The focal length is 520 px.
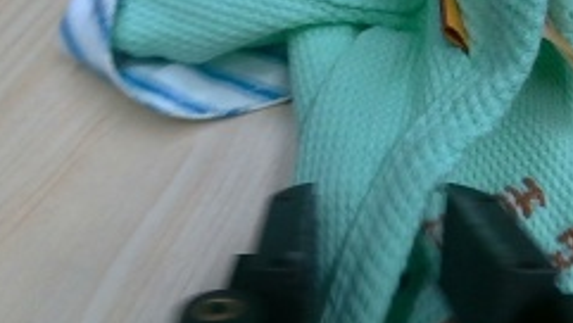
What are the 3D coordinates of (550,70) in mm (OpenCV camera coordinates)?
(66, -23, 124)

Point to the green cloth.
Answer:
(495, 124)

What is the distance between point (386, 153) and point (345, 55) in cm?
3.7

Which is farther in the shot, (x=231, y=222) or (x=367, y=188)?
(x=231, y=222)

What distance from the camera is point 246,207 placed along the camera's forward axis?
5.43 inches

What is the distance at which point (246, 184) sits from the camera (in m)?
0.141

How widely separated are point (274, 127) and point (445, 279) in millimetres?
72

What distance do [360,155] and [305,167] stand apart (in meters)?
0.013

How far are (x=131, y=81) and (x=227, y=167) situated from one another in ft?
0.120

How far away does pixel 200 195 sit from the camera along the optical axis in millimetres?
141

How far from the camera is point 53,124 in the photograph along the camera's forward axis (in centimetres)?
15.5

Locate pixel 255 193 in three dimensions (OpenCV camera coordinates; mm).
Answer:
(-8, 9, 139)

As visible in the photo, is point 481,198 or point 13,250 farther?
point 13,250

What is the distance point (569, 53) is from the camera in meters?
0.120

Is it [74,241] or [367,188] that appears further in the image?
[74,241]

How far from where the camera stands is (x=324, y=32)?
0.463 feet

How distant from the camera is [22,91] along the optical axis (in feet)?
0.530

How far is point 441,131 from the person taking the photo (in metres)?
0.101
